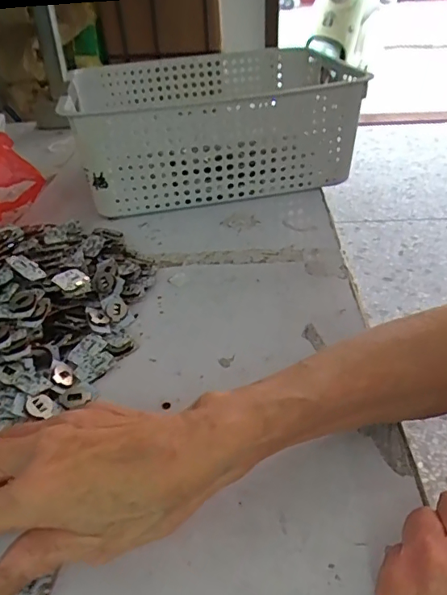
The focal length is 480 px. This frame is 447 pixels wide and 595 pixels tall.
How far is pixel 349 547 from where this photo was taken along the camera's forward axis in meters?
0.24

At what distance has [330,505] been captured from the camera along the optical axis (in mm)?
261

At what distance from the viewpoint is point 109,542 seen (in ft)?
0.69

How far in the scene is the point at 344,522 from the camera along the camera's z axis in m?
0.25

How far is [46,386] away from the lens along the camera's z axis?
0.33 meters

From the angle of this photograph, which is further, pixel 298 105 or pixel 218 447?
pixel 298 105

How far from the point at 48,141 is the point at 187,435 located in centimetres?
74.9

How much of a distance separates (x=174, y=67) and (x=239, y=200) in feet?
0.94

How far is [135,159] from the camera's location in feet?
1.72

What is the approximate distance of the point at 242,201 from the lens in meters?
0.58

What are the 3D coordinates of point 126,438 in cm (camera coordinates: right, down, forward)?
(-4.6, 6.6, 22.3)

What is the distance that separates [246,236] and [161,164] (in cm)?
12.6

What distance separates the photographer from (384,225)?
94.38 inches

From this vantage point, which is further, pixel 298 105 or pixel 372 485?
pixel 298 105

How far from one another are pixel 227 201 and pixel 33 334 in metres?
0.31

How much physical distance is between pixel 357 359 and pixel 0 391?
0.24 metres

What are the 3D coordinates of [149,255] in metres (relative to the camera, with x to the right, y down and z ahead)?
(-0.076, -0.044, 0.492)

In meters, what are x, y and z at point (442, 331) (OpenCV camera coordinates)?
(0.125, 0.020, 0.272)

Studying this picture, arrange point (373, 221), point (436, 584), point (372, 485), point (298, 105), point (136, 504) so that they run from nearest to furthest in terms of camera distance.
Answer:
point (436, 584), point (136, 504), point (372, 485), point (298, 105), point (373, 221)

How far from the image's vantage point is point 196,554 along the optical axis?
0.24 metres

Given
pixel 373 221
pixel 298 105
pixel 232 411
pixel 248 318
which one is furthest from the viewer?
pixel 373 221

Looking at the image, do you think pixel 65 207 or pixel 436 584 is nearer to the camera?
pixel 436 584

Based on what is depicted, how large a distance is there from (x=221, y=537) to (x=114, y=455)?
7.9 centimetres
